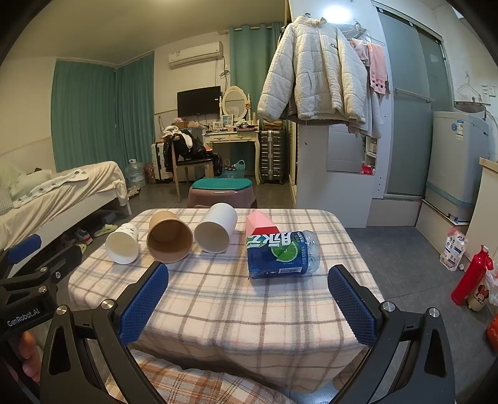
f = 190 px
Were this image turned on its side clockwise, would the brown paper cup @ (169, 237) be shown below or above the blue plastic bottle @ (282, 255)?
A) above
B) below
A)

If my eyes are on the brown paper cup @ (169, 237) and I'm where the camera is, should I glance left or right to spot the blue plastic bottle @ (282, 255)?
A) left
B) right
B)

